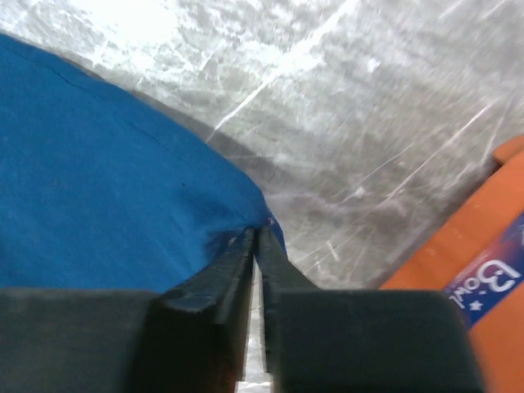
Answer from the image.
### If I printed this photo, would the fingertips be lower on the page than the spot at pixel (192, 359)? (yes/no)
no

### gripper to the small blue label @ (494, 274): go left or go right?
right

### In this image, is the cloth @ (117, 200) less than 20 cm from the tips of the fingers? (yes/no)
yes

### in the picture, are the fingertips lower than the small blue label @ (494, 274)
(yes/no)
no

